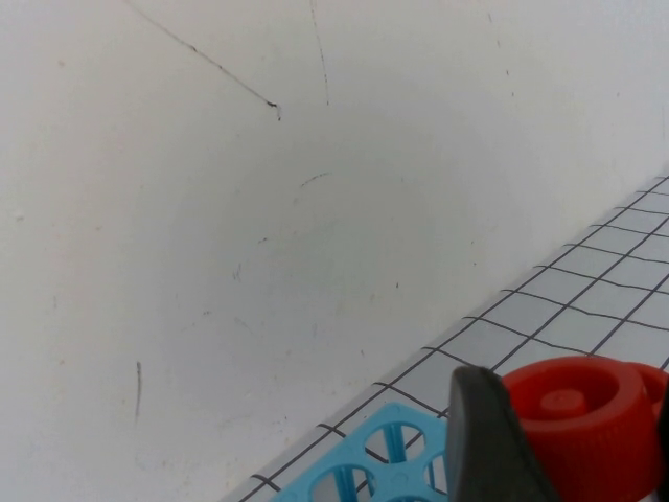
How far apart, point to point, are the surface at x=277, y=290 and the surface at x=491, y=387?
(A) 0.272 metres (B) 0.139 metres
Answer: A
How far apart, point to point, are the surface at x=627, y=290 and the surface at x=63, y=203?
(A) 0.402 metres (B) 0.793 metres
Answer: A
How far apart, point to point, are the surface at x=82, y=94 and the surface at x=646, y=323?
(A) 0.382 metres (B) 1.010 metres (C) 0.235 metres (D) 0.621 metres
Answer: A
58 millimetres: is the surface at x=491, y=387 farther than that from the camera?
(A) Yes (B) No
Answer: A
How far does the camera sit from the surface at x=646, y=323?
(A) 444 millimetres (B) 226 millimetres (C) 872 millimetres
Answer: A
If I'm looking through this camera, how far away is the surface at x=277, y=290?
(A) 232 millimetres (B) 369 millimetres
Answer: B
